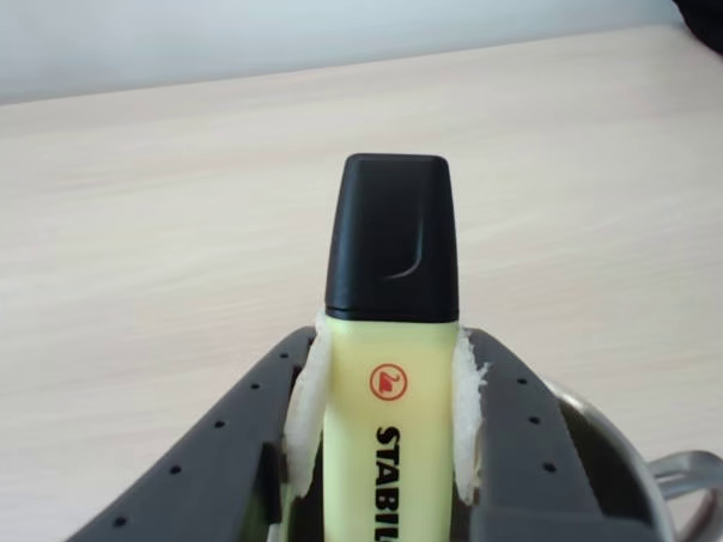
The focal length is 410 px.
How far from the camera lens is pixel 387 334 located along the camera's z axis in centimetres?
10.5

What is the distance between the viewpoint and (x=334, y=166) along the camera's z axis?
429 mm

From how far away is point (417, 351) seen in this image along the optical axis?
0.105 metres

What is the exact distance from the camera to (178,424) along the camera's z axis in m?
0.281

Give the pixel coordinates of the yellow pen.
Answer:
(392, 384)

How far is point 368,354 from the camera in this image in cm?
10.5

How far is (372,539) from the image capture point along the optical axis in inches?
4.22

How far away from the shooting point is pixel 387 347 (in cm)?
10.5
